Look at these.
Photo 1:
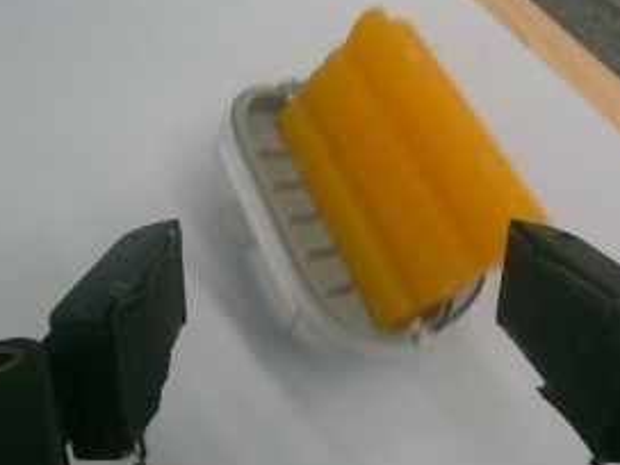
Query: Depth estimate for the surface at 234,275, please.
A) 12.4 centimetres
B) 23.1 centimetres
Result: B)
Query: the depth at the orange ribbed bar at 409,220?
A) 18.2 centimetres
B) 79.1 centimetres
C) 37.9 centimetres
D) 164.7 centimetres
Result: A)
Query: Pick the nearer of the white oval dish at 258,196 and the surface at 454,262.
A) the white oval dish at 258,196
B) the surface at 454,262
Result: B)
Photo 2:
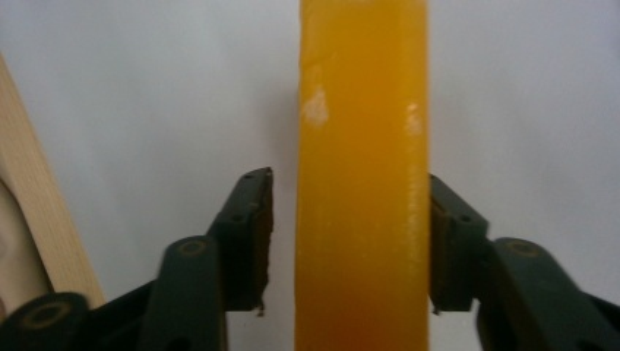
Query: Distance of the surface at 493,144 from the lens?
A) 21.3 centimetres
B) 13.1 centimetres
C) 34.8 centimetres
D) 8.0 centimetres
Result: B)
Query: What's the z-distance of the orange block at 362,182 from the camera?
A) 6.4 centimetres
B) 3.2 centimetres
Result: A)
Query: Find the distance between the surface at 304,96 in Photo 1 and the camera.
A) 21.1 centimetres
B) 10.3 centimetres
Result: A)
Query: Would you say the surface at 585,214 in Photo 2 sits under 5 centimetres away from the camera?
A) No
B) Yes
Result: A)
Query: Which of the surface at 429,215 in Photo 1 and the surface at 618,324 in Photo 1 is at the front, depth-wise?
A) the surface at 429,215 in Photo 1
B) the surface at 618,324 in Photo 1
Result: B)
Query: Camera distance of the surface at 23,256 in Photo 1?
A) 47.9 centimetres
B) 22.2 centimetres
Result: B)
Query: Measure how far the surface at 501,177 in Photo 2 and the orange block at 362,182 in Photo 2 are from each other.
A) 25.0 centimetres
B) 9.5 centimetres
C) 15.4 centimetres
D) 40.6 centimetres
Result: B)
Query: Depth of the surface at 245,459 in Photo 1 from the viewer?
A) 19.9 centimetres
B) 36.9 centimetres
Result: A)
